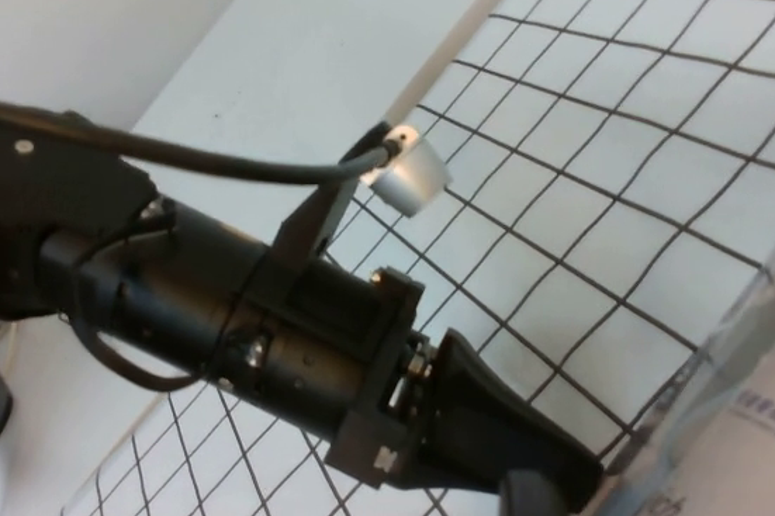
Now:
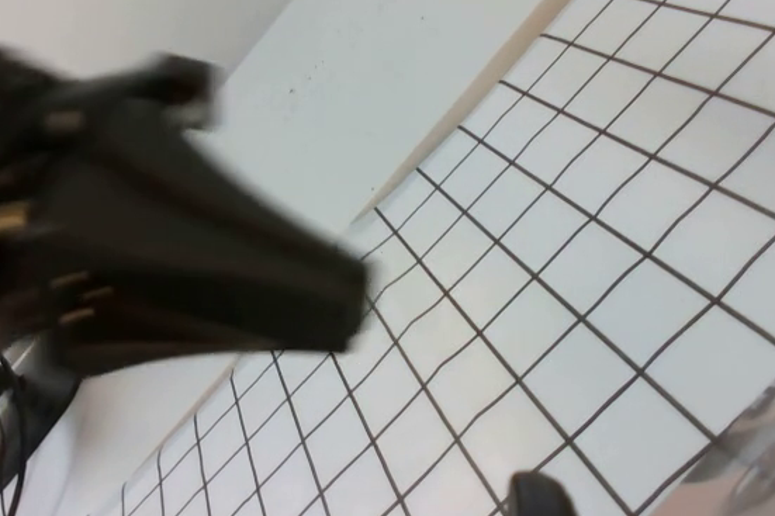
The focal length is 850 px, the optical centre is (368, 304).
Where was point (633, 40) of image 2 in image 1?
[538, 64]
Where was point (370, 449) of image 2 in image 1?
[310, 459]
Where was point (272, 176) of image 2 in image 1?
[200, 199]
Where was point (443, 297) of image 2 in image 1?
hidden
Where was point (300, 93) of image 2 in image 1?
[224, 117]
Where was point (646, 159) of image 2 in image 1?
[554, 175]
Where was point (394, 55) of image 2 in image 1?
[315, 79]
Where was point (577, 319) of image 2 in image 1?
[498, 325]
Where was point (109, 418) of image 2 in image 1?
[42, 446]
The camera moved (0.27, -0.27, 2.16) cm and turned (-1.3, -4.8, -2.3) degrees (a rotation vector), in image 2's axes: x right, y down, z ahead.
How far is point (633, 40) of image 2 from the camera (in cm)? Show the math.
In image 1: (538, 64)
Lens distortion: small
With the camera's turn undone = (538, 64) rotated by (1.3, 4.8, 2.3) degrees = (625, 46)
Parallax in x = 625 - 633 = -8 px, too small to triangulate
Depth by eye ≈ 49.8 cm
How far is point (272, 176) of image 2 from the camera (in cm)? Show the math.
In image 1: (200, 199)
Lens distortion: small
With the camera's turn undone = (200, 199) rotated by (1.3, 4.8, 2.3) degrees = (277, 176)
Parallax in x = 277 - 272 = 5 px, too small to triangulate
Depth by eye ≈ 79.2 cm
